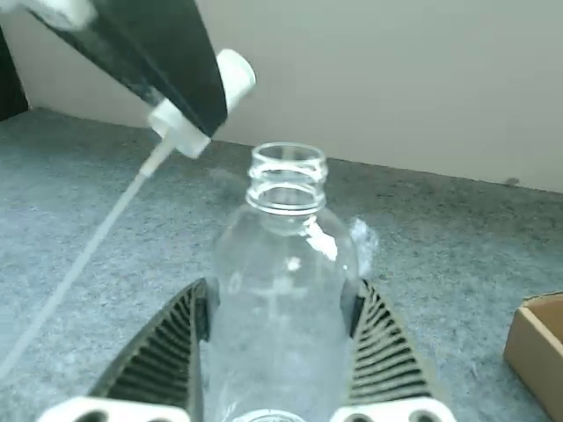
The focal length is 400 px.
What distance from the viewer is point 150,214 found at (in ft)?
1.25

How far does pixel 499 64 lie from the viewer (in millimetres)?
357

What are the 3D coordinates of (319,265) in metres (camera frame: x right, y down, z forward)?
(0.007, 0.014, 0.106)

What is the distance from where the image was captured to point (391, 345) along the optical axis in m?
0.09

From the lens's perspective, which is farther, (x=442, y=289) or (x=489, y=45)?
(x=489, y=45)

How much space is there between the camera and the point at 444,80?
38.2 cm

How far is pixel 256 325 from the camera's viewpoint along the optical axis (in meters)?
0.11

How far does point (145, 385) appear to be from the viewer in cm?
7.9

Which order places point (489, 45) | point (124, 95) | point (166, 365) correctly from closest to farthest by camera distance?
1. point (166, 365)
2. point (489, 45)
3. point (124, 95)

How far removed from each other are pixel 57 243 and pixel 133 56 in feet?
0.98

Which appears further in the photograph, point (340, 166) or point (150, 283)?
point (340, 166)

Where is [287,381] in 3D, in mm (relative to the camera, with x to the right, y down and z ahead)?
(-1, 48, 112)

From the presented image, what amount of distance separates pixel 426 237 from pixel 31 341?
297 millimetres

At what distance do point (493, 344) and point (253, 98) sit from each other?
36.4cm

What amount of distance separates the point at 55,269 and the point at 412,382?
0.31 meters

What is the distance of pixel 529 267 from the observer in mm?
299

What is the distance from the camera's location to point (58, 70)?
23.51 inches

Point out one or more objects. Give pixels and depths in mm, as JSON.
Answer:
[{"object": "bottle", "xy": [283, 228], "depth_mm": 105}]
